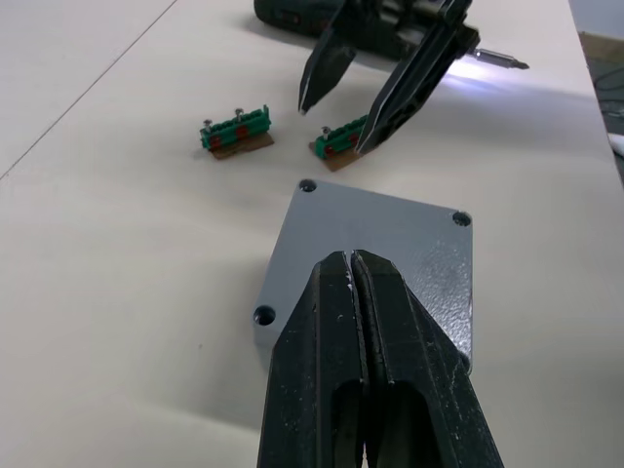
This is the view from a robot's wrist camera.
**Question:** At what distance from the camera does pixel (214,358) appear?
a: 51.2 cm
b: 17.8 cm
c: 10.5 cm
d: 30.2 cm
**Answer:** b

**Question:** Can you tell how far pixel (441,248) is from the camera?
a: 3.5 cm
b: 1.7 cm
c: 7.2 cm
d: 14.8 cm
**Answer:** d

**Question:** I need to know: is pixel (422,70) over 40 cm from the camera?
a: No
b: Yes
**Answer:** a

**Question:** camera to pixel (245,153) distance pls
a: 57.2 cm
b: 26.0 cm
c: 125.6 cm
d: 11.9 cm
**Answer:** b

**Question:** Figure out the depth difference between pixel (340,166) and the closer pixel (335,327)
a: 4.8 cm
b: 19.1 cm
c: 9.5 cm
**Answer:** b

